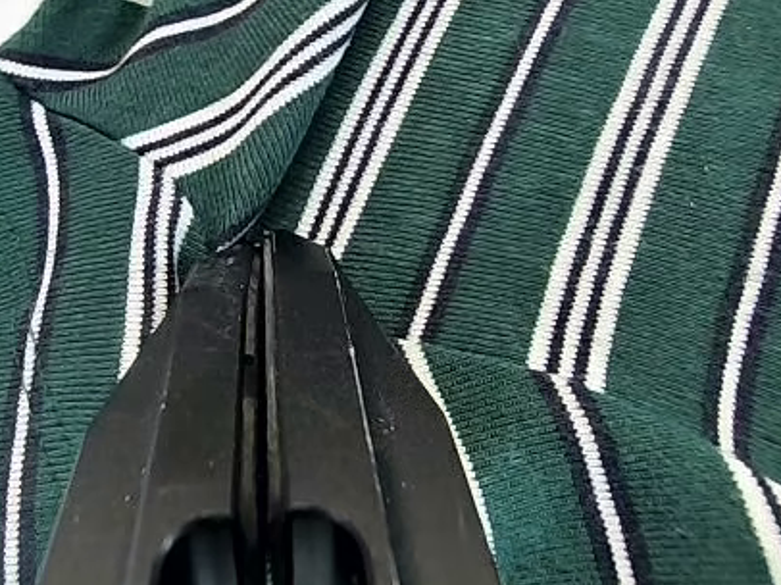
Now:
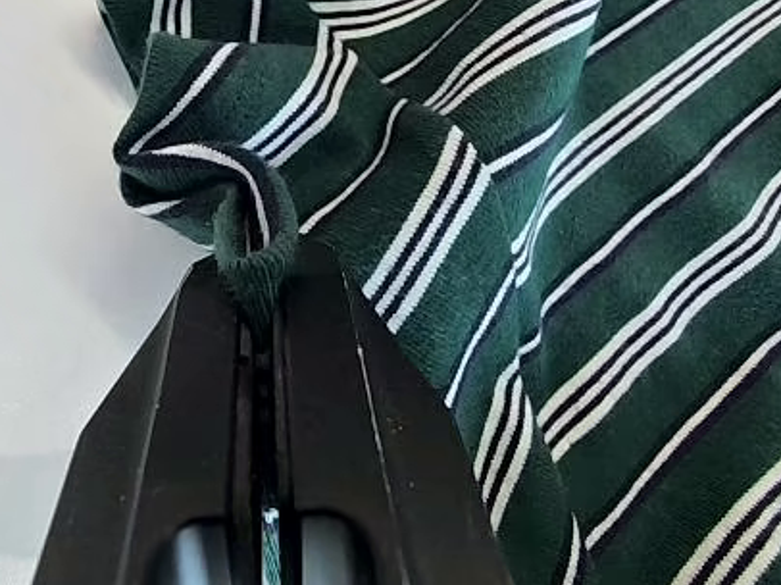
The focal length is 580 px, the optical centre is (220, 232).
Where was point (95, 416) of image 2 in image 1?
on the gripper
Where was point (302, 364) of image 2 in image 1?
on the gripper
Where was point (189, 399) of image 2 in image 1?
on the gripper
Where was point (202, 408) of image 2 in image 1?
on the gripper
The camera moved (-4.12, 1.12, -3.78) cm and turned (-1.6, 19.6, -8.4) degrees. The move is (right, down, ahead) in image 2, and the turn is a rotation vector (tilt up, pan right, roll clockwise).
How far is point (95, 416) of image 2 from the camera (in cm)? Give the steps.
Same point in image 1: it moves with the camera, so can't triangulate
Estimated depth ~ 6.3 cm
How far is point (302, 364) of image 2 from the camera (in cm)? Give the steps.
Same point in image 1: it moves with the camera, so can't triangulate
Estimated depth ~ 6.6 cm
